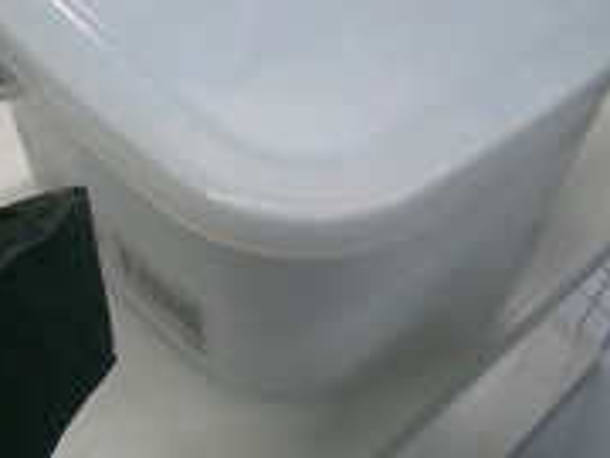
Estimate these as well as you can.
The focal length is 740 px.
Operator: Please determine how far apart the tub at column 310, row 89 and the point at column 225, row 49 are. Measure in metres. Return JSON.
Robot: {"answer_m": 0.019}
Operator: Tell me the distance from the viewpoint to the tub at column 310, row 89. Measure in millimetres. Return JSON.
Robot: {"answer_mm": 134}
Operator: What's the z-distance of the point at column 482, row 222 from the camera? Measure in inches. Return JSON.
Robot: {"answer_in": 6.2}
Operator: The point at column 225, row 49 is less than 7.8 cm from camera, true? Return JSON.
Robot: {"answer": false}
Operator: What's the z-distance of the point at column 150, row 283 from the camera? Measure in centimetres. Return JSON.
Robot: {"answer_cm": 15.2}
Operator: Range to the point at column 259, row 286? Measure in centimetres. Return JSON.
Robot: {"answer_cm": 12.9}
